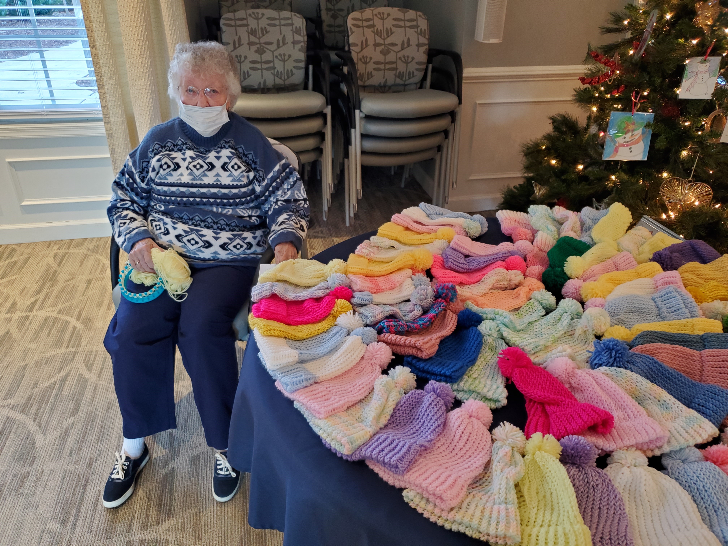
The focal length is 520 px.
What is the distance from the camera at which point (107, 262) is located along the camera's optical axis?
113 inches

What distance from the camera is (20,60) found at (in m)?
2.71

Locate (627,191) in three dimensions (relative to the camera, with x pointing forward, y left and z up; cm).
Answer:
(215, -109, 34)

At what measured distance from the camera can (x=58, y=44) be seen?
272cm

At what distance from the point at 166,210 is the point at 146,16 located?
4.42 ft

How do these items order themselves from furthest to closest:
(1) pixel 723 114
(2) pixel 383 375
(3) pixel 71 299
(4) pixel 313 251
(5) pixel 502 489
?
(4) pixel 313 251, (3) pixel 71 299, (1) pixel 723 114, (2) pixel 383 375, (5) pixel 502 489

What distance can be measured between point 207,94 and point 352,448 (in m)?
1.20

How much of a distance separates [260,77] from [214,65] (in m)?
1.65

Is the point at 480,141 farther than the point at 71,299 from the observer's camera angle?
Yes

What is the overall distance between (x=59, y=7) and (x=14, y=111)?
0.59 metres

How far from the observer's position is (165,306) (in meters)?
1.52

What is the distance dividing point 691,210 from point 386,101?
163 cm

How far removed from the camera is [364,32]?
3.16 metres

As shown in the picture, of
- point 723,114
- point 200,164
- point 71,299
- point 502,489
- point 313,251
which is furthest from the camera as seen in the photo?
point 313,251

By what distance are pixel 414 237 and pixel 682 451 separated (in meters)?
0.84

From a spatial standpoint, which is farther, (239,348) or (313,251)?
(313,251)

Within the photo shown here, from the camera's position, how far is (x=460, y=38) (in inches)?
121

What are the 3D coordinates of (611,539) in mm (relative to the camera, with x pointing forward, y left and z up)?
(741, -353, -381)

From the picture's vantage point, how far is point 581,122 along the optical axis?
3.50 meters

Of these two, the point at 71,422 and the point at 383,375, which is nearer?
the point at 383,375

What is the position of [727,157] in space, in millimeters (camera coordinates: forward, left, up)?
(1947, -1361, 433)

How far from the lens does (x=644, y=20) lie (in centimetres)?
207

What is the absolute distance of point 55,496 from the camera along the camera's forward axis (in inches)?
62.7
